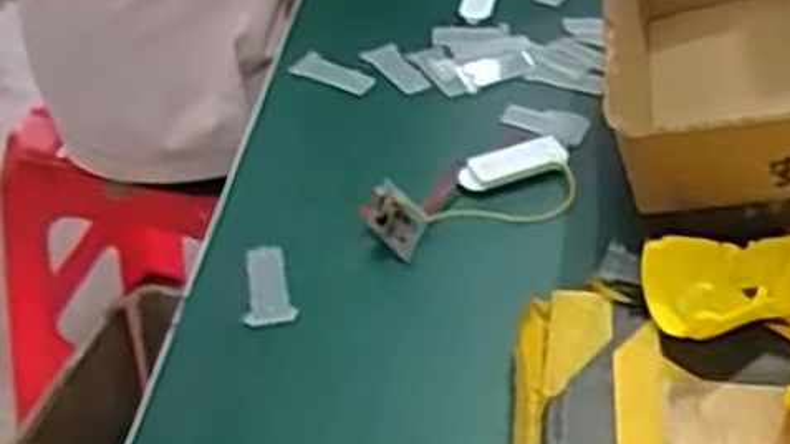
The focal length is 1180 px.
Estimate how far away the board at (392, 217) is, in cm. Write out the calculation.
Edges: (368, 200), (420, 242)
True size ≈ 3.3 cm
Apparent size = √((420 - 368)² + (242 - 200)²) = 67 px
Depth = focal length · true size / apparent size = 1180 · 3.3 / 67 = 58.1 cm
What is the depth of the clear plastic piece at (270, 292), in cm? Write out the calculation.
Edges: (270, 246), (270, 327)
True size ≈ 3.8 cm
Apparent size = 327 - 246 = 81 px
Depth = focal length · true size / apparent size = 1180 · 3.8 / 81 = 55.4 cm
